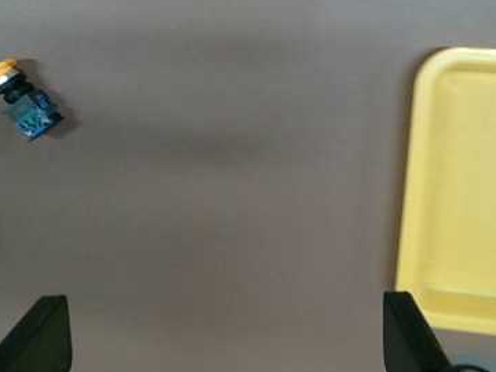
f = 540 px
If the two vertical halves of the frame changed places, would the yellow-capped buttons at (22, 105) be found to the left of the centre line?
No.
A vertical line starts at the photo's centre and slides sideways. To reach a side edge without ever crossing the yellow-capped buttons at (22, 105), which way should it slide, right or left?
Right.
